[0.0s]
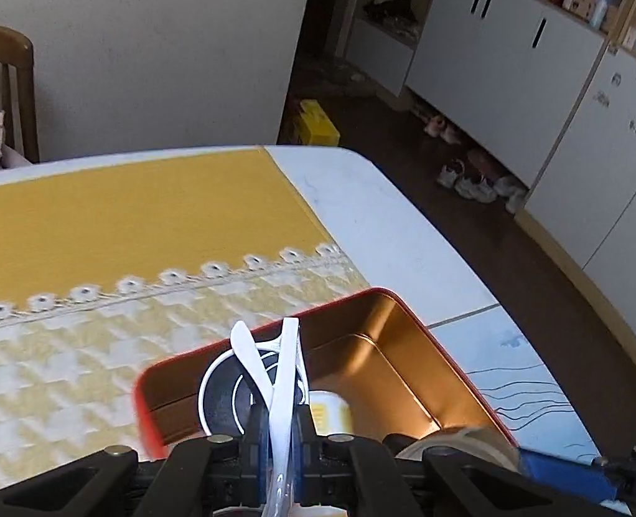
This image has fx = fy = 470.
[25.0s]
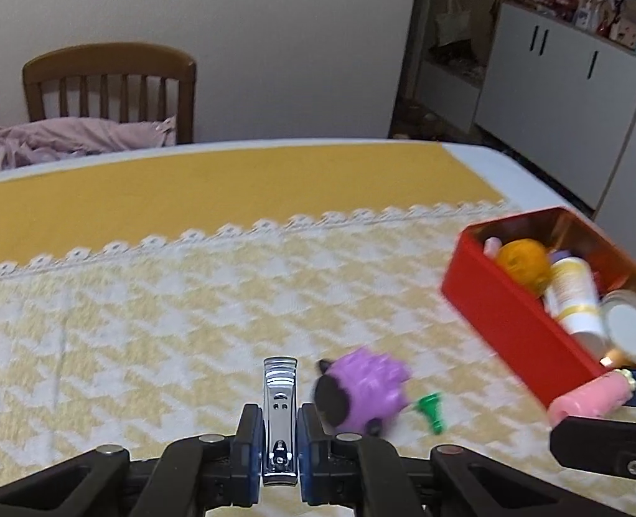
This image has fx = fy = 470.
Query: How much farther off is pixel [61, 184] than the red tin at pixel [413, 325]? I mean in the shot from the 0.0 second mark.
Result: 10.2 centimetres
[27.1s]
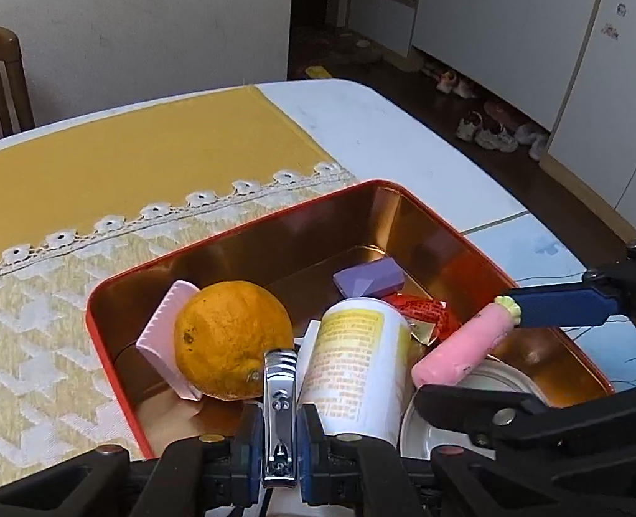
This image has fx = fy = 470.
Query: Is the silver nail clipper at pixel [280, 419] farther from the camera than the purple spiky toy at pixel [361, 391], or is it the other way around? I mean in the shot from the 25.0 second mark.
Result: the purple spiky toy
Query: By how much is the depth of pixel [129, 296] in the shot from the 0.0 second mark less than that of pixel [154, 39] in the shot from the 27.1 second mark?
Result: 67.9 centimetres
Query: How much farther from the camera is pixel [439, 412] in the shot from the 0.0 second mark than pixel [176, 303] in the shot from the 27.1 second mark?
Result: 9.6 centimetres
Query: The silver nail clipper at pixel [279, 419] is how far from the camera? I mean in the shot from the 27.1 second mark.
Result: 12.8 centimetres
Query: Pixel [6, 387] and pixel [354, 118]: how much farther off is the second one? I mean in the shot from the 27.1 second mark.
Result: 24.6 centimetres
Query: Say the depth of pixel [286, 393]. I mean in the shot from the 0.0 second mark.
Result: 13.8 centimetres
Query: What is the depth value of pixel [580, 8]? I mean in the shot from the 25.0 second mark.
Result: 205.2 centimetres
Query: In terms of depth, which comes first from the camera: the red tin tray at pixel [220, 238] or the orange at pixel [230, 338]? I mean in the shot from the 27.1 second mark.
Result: the orange
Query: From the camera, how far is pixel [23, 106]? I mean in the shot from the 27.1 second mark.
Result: 74.8 centimetres
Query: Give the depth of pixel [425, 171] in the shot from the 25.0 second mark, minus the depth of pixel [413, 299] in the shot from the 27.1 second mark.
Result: 34.1 centimetres
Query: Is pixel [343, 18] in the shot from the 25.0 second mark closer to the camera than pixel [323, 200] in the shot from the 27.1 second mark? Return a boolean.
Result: false
